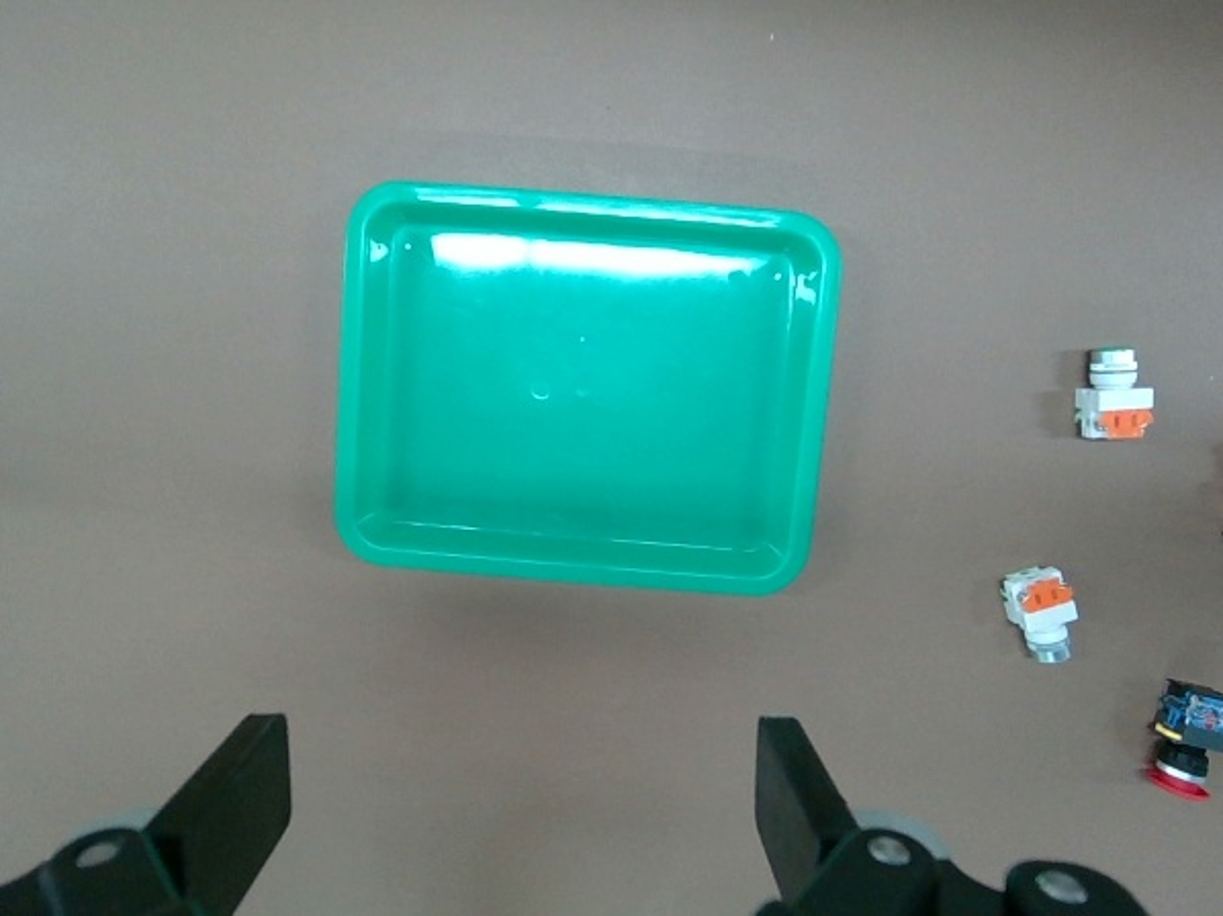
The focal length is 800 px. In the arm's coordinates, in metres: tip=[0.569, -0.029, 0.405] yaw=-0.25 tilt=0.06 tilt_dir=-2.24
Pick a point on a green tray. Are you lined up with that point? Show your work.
Green tray: at (579, 387)
Spot straight below the gripper: (575, 437)
Gap right in the image ≈ 0.004 m
Gap up in the image ≈ 0.036 m
Image right, in the arm's axes = (cos(yaw), sin(yaw)) = (cos(-0.25), sin(-0.25)) = (0.969, -0.247)
Image up, in the arm's axes = (-sin(yaw), cos(yaw)) = (0.247, 0.969)
Move = gap right · image right + gap up · image up = 0.004 · (0.969, -0.247) + 0.036 · (0.247, 0.969) = (0.013, 0.034) m
Goal = tip + move = (0.569, -0.029) + (0.013, 0.034) = (0.582, 0.005) m
Distance to move = √(0.013² + 0.034²) = 0.036 m
Lined up (within 0.02 m)? 0.036 ≥ 0.02, so no
